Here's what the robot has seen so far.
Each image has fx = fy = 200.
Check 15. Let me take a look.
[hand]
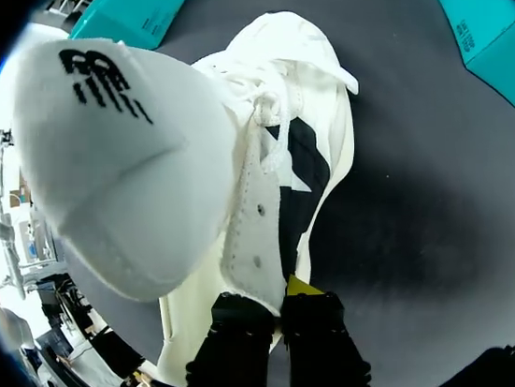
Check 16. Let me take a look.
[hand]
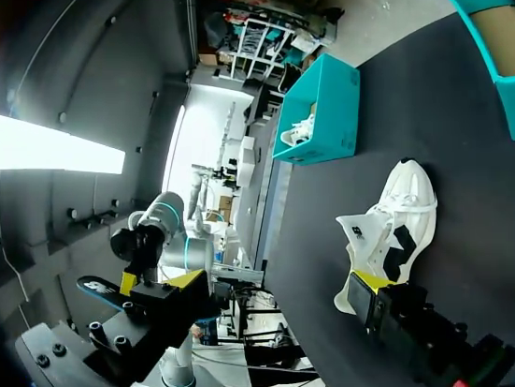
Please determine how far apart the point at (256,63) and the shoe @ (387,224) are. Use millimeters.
4611

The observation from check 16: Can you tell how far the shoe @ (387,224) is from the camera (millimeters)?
246

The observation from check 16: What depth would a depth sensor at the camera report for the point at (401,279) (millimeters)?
243

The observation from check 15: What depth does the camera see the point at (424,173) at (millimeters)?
125

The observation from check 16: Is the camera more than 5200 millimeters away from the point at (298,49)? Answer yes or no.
no

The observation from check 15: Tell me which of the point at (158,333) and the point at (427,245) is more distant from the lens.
point at (158,333)

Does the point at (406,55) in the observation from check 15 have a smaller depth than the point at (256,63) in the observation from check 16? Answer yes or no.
yes

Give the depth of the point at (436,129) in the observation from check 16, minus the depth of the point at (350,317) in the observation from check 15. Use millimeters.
76

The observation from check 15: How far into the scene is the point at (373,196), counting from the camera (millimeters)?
143

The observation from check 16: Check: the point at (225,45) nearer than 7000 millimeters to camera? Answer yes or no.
yes

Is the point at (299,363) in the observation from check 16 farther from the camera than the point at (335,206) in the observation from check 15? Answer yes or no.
yes

